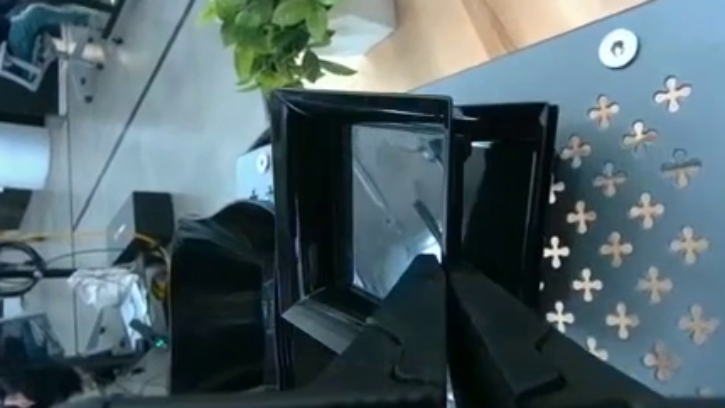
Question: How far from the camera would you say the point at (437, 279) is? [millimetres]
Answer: 93 mm or so.

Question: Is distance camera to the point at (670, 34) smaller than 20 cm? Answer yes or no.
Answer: yes

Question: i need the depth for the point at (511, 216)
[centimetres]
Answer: Roughly 12.8 cm from the viewpoint.

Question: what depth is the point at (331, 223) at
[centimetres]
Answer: That's 14.6 cm.

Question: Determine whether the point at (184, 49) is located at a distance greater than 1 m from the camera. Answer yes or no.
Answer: yes

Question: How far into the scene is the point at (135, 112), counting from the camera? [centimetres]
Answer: It's 352.6 cm away.

